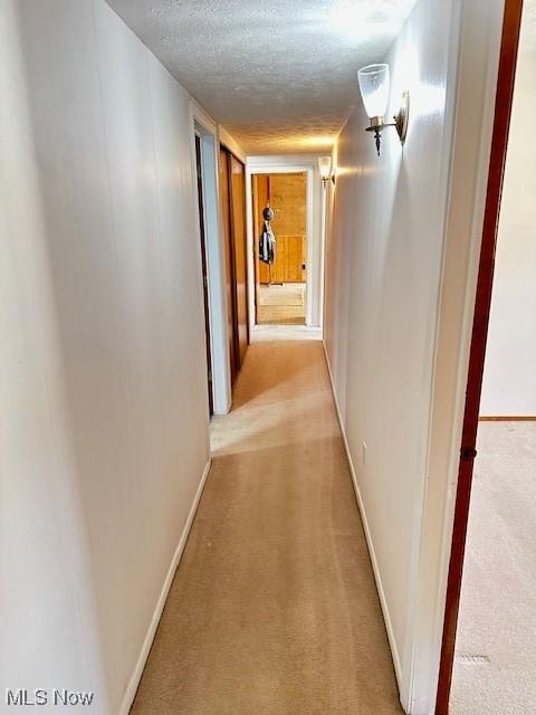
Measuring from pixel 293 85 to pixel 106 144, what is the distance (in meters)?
1.29

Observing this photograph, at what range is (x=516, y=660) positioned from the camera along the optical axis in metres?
1.70

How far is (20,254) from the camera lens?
999mm

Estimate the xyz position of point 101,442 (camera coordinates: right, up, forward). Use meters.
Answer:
(-0.47, -0.24, 1.38)

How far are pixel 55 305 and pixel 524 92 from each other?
323 centimetres

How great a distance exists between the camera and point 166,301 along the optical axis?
6.85 ft

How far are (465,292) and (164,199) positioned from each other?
1.37m

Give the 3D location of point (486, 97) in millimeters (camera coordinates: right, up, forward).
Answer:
(475, 565, 1062)

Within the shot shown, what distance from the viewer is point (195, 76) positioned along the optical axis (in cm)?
221

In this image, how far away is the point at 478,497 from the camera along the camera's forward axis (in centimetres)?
266

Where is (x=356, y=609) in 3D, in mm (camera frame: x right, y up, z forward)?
(351, -997, 1933)

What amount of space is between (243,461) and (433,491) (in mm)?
1929

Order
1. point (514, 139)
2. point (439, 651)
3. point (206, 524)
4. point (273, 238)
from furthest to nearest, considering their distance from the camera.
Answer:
point (273, 238), point (514, 139), point (206, 524), point (439, 651)

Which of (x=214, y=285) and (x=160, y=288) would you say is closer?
(x=160, y=288)

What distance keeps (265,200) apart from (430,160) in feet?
31.7

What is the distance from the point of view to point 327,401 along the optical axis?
13.4ft

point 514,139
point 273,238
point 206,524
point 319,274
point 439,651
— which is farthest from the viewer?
point 273,238

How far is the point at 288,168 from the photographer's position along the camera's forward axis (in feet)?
20.0

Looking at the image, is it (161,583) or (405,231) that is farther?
(161,583)

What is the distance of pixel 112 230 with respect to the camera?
1468 millimetres

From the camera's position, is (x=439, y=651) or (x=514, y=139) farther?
(x=514, y=139)

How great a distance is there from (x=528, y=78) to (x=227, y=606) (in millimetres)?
3438

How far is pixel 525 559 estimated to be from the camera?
86.1 inches
